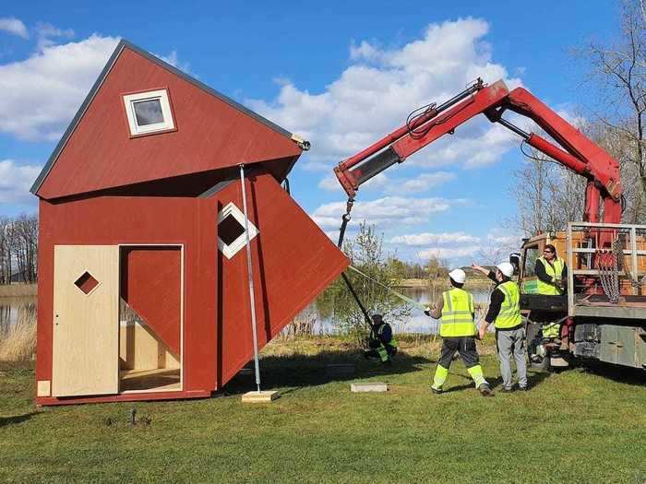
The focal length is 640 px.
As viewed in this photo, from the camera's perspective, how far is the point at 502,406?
9.21 m

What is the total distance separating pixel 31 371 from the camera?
13.7 metres

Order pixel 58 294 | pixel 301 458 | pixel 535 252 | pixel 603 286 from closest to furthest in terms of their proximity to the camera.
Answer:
1. pixel 301 458
2. pixel 58 294
3. pixel 603 286
4. pixel 535 252

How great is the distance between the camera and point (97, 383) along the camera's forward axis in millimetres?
9617

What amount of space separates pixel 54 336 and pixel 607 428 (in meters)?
7.76

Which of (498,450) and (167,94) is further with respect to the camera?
(167,94)

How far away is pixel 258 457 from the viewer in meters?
6.61

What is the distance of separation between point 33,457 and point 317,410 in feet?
12.5

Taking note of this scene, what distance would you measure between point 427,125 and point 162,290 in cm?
582

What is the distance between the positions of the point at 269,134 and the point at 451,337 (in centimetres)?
444

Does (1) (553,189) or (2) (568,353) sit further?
(1) (553,189)

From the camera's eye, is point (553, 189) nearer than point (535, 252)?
No

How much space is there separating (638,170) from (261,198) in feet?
53.8

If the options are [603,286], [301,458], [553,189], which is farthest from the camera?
[553,189]

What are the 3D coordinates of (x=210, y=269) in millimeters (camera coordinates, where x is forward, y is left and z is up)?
(10039, 1766, -436)

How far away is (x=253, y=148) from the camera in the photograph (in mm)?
10367

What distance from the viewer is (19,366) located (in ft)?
48.4

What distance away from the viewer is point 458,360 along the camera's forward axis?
14.5 metres

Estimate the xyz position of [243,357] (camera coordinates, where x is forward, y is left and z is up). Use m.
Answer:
(10.24, 1.28, -1.85)

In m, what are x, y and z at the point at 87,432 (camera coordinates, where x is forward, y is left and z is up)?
(8.08, 2.99, -2.42)

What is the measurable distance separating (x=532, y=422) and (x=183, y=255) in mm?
5611

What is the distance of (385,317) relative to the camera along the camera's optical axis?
1850 cm

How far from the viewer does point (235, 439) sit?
7.57 metres
